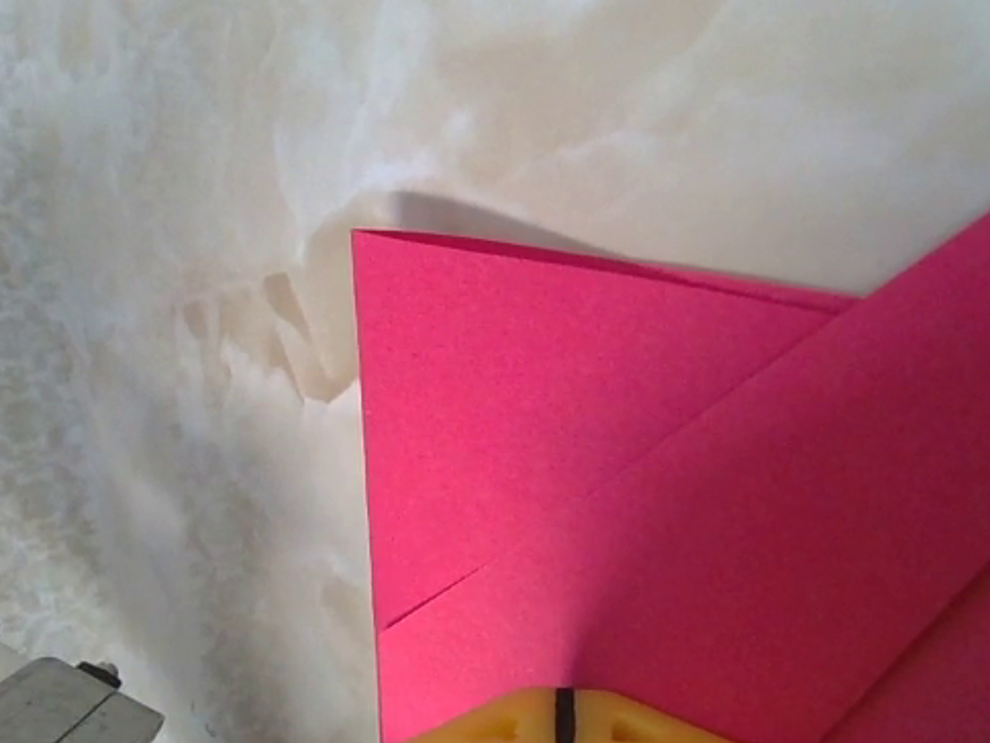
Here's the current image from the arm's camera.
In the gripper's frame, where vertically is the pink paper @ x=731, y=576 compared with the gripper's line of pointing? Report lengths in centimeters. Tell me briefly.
Looks like 2.6 cm up.
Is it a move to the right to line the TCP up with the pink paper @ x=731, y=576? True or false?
True
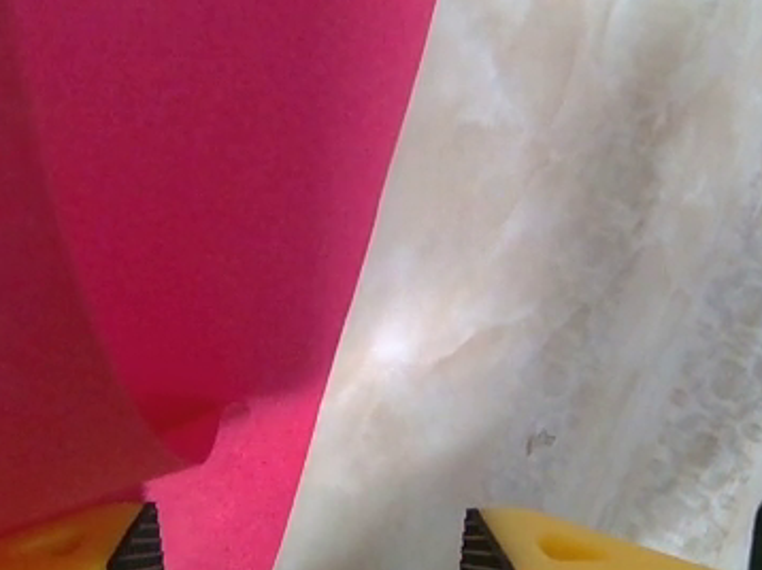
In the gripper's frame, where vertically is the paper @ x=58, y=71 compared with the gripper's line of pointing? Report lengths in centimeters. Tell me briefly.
Looks like 5.5 cm up.
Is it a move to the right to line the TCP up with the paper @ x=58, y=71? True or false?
False
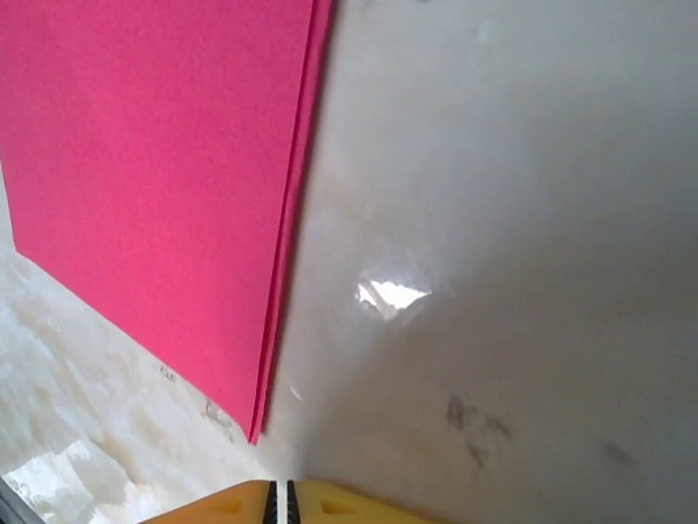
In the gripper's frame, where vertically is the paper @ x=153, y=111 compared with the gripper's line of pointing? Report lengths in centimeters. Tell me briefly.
Looks like 6.5 cm up.
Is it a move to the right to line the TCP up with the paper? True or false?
False
